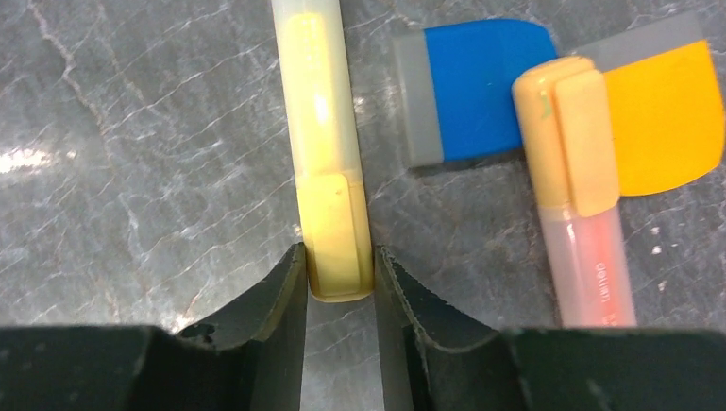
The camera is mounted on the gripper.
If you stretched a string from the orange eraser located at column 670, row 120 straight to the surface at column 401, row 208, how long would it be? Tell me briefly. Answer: approx 0.089 m
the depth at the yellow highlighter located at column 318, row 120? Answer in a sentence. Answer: The depth is 0.137 m.
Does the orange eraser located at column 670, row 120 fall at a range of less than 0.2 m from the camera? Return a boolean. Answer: True
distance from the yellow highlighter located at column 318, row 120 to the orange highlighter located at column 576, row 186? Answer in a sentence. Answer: It comes to 0.082 m.
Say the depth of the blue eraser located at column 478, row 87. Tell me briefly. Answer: Roughly 0.129 m from the viewpoint.
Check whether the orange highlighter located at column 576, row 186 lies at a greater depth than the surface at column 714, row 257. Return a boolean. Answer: False
